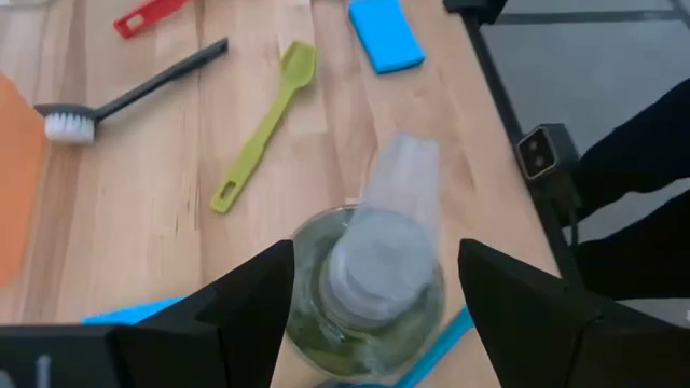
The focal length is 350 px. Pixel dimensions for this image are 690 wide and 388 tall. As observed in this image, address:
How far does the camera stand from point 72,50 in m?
0.38

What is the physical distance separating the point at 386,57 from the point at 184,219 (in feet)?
0.92

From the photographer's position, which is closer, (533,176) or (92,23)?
(533,176)

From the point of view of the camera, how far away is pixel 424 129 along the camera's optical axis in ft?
1.27

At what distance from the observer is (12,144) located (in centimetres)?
30.6

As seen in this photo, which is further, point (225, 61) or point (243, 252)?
point (225, 61)

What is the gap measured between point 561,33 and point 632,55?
0.35m

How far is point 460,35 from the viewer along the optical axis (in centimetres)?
44.9

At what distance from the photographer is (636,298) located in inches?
33.70

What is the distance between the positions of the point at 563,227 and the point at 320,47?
0.34 m

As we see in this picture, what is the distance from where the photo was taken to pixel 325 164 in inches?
14.13

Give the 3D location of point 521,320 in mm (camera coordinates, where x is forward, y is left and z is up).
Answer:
(75, -38, -27)

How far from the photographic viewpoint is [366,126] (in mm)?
381

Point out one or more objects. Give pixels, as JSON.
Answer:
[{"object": "bottle", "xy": [367, 286]}]

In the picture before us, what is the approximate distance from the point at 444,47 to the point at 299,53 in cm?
19.1

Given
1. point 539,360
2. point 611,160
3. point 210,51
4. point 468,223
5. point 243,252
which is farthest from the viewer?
point 611,160

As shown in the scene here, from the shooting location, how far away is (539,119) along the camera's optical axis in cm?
144.1

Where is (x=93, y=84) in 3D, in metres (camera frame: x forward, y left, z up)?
(0.368, 0.271, 0.120)
